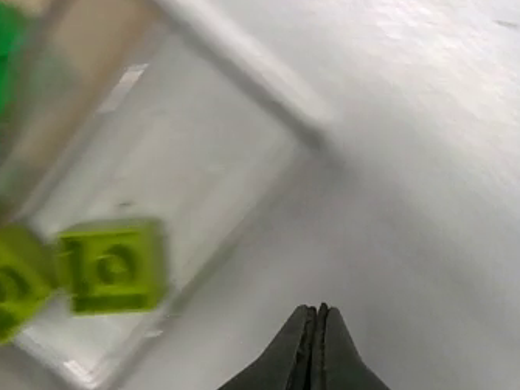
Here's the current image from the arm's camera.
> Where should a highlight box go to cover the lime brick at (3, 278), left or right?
left
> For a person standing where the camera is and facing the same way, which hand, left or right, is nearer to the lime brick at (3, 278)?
left
